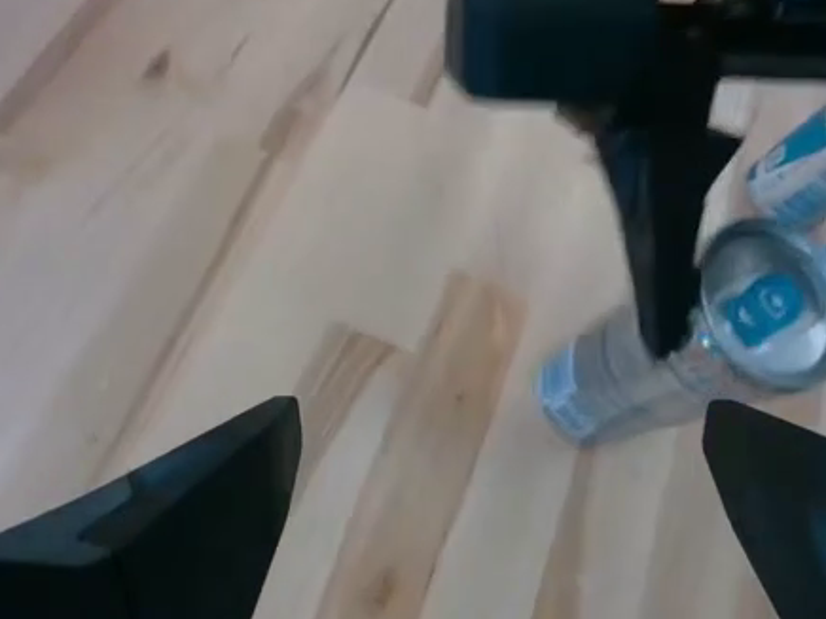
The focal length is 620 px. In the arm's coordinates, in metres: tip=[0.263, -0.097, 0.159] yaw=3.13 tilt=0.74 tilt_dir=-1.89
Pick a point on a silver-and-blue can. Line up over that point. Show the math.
Silver-and-blue can: at (773, 339)
Spot straight below the gripper: (368, 494)
Error right in the picture ≈ 0.092 m
Error up in the picture ≈ 0.033 m
Picture right, in the arm's axes = (cos(yaw), sin(yaw)) = (cos(3.13), sin(3.13)) = (-1.000, 0.012)
Picture up, in the arm's axes = (-sin(yaw), cos(yaw)) = (-0.012, -1.000)
Move = error right × picture right + error up × picture up = 0.092 × (-1.000, 0.012) + 0.033 × (-0.012, -1.000) = (-0.092, -0.032) m
Goal = tip + move = (0.263, -0.097) + (-0.092, -0.032) = (0.171, -0.129) m
Distance to move = √((-0.092)² + (-0.032)²) = 0.097 m
Lined up before moving (within 0.02 m)? 0.097 ≥ 0.02, so no
